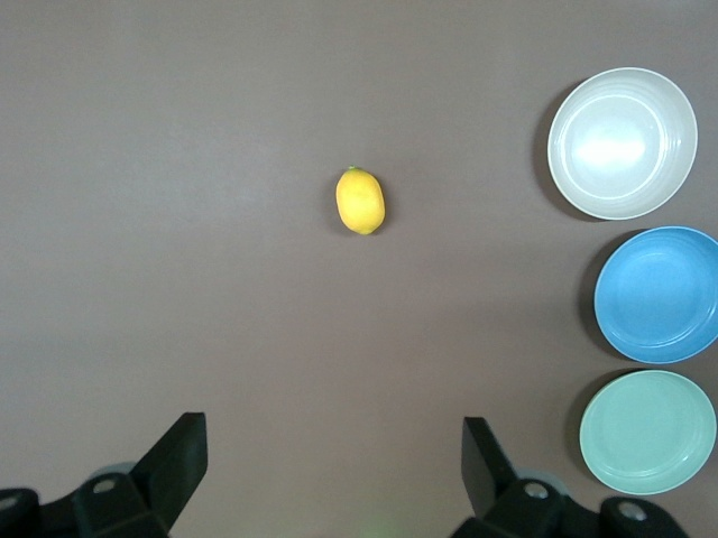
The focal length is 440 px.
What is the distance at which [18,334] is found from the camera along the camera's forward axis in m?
0.659

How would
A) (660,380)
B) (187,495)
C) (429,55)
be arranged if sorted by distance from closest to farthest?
(187,495) < (429,55) < (660,380)

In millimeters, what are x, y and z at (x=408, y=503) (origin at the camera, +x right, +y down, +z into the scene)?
(74, 366, 687)

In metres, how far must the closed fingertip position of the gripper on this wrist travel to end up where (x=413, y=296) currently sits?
0.482

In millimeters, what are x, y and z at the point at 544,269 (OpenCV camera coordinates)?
(264, -6, 628)

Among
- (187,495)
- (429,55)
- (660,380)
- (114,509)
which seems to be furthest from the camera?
(660,380)

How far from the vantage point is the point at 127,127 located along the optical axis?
61.0 centimetres

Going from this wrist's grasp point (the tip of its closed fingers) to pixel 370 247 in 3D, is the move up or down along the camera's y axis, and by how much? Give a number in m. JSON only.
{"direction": "up", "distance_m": 0.101}

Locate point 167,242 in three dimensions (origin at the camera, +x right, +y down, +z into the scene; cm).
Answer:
(-28.5, -4.6, 63.3)

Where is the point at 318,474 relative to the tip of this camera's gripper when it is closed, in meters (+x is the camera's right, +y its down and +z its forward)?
(-0.060, 0.255, 0.519)

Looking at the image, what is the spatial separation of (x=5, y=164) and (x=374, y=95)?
0.538 m

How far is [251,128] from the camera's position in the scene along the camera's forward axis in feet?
1.991

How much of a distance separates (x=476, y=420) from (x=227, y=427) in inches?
24.29

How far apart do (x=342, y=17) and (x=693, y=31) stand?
1.536ft

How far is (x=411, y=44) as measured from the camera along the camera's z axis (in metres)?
0.586

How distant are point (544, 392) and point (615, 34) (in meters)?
0.512

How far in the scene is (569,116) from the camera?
583mm

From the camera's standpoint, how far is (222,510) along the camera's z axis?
2.284 feet

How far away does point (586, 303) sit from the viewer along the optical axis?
2.079ft

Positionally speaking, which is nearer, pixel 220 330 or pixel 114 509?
pixel 114 509

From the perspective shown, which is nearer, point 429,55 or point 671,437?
point 429,55

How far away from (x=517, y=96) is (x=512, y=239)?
0.196 m

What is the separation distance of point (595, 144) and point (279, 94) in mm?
439

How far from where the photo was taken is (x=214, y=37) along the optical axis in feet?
1.935

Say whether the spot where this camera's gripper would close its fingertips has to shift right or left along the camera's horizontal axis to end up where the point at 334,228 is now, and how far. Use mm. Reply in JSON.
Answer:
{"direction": "left", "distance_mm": 29}

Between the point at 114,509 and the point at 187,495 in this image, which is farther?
the point at 187,495

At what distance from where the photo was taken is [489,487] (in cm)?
11.7
